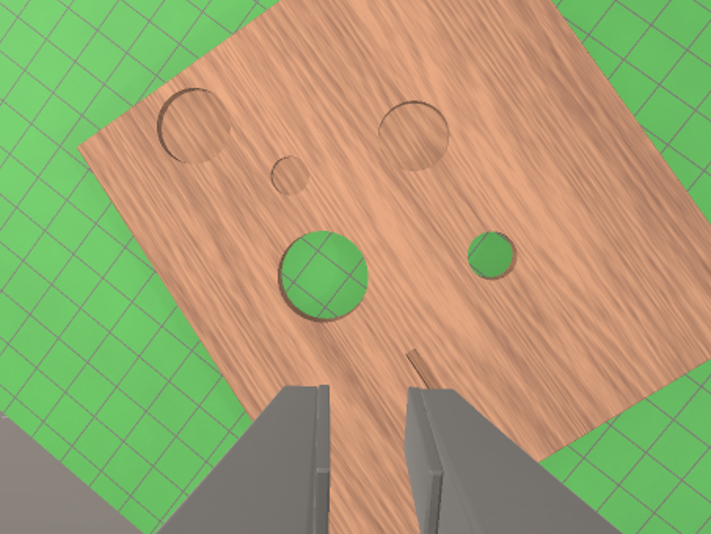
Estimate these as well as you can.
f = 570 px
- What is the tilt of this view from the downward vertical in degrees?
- 7 deg
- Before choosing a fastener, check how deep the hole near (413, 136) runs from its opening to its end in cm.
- 0.5 centimeters
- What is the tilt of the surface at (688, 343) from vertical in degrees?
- 90 deg
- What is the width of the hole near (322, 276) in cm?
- 3.3 centimeters
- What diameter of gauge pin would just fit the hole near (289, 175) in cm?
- 1.4 centimeters
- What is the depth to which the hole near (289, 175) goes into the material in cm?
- 0.3 centimeters
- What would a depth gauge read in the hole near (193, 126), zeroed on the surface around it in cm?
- 0.5 centimeters
